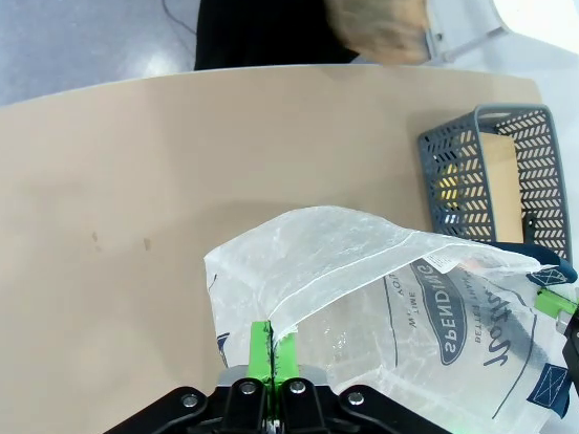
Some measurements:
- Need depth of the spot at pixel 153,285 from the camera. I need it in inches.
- The depth is 15.6 in.
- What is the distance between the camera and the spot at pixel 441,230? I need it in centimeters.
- I'd estimate 50.7 cm.
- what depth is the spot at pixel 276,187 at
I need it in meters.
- Depth: 0.461 m.
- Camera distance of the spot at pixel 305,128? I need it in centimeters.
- About 47.9 cm.
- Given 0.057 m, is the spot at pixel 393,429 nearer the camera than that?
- no
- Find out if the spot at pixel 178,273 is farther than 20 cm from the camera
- yes
